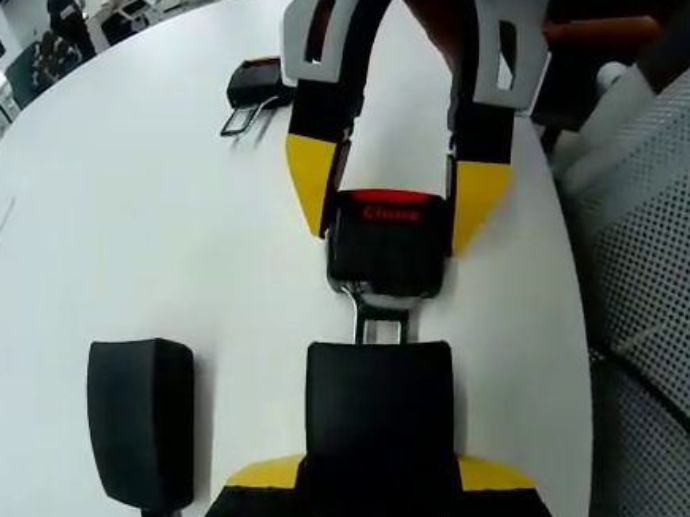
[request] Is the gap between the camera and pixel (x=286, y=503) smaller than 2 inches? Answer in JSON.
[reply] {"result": false}
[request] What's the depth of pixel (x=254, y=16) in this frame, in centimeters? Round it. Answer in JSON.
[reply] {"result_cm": 34}
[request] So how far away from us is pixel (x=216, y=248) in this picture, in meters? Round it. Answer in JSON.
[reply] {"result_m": 0.17}
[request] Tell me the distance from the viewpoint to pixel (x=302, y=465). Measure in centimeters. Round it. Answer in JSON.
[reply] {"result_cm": 9}
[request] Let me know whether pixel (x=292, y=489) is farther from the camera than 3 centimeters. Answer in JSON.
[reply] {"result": true}
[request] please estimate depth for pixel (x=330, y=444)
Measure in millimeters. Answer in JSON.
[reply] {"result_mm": 91}
